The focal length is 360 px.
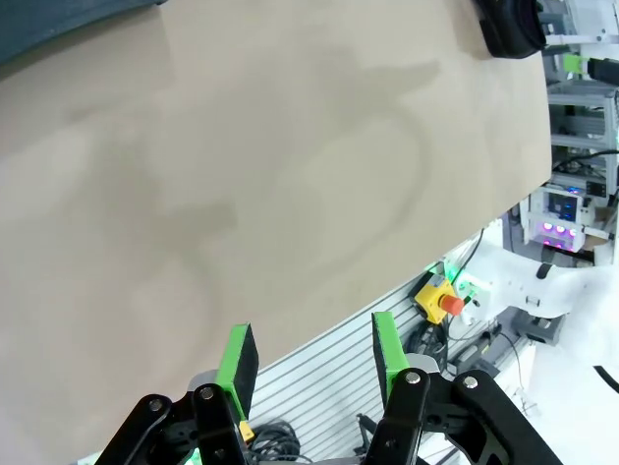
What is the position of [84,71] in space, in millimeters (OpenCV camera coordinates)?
(-199, -144, 249)

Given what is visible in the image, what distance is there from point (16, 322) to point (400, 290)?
0.65 m

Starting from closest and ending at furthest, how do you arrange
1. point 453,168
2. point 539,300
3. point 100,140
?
point 100,140 < point 453,168 < point 539,300

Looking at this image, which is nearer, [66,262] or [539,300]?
[66,262]

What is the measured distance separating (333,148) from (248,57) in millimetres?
140

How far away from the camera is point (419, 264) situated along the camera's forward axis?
51.4 cm

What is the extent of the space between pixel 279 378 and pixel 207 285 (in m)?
0.33

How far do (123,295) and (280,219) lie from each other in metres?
0.18

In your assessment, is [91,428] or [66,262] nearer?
[66,262]

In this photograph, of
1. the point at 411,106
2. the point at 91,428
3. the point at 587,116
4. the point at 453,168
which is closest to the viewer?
the point at 91,428

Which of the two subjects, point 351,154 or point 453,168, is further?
point 453,168

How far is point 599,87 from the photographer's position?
1.92 m

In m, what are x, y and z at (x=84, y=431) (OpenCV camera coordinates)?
(-0.262, 0.230, 0.311)

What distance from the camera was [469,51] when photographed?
47.6 centimetres

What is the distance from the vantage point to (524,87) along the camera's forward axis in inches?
22.67

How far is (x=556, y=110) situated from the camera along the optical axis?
2274mm

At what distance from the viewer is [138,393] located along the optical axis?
0.34 meters

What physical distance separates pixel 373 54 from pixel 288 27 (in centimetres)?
11.6

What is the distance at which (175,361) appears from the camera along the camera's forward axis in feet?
1.17

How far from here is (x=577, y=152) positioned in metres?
2.11

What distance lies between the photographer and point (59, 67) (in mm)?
236

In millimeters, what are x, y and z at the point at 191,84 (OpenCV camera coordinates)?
(-111, -139, 303)

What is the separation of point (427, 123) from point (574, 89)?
2643 mm
